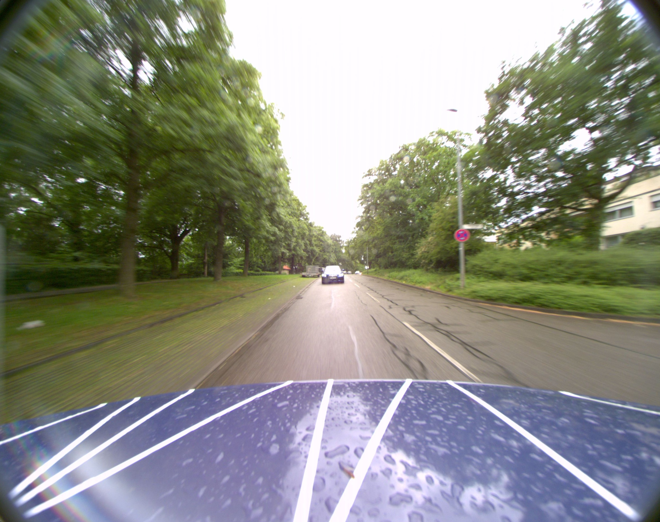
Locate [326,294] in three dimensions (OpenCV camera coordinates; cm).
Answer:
(-25, 166, 1269)

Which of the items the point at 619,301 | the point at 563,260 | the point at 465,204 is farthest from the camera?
the point at 465,204

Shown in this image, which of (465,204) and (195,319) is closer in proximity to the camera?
(195,319)

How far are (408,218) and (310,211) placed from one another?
2529 centimetres

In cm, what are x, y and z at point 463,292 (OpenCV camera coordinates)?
(594, 131, 1041)

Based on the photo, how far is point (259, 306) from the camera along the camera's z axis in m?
9.03

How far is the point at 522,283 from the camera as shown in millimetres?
9295

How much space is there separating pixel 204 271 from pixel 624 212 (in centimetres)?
4683

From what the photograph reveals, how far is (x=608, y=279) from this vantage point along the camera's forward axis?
25.9 feet

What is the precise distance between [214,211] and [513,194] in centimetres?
1850

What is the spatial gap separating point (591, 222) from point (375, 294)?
10079 millimetres

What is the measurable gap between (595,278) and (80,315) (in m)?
15.6

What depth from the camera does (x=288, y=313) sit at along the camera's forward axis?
26.2 ft

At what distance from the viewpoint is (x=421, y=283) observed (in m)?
15.3

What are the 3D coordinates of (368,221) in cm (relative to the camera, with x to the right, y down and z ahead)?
(494, -565, 3124)

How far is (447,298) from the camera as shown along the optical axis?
10.6 metres

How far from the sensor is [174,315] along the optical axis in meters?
7.11

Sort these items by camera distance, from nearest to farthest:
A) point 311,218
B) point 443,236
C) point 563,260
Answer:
point 563,260 < point 443,236 < point 311,218

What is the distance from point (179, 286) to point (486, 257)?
15636 mm

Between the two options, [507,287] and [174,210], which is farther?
[174,210]

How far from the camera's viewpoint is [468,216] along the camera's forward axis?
15.5 meters

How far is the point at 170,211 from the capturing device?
42.9 ft

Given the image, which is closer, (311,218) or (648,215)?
(648,215)
